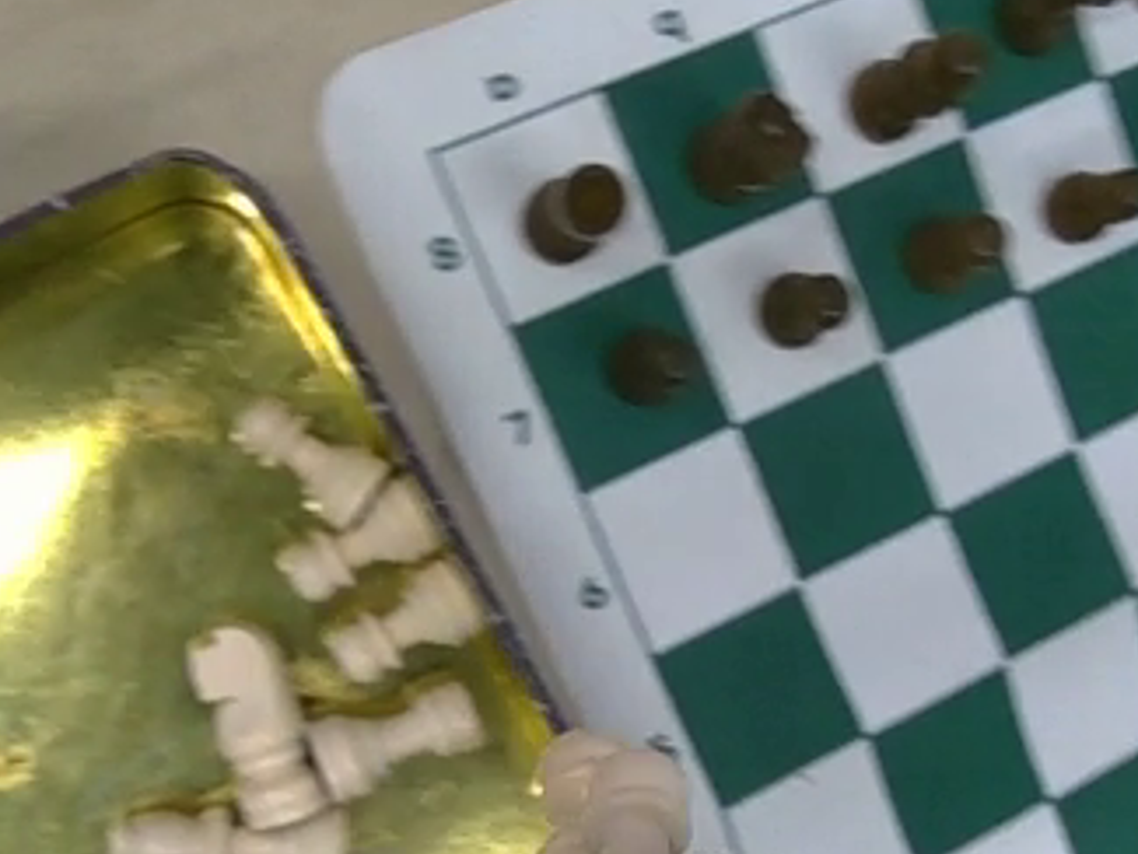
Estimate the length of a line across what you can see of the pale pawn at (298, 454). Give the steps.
Actual size ≈ 2.9 cm
Edges: (238, 414), (369, 501)
Size in pixels = √((369 - 238)² + (501 - 414)²) = 157 px
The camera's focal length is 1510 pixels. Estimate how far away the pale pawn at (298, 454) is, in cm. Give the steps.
Depth = focal length · actual size / size in pixels = 1510 · 2.9 / 157 = 27.9 cm
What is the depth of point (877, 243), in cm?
32.5
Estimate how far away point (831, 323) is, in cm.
30.0
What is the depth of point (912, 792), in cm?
34.2
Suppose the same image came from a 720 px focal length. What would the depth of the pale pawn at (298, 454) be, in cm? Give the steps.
Depth = focal length · actual size / size in pixels = 720 · 2.9 / 157 = 13.3 cm
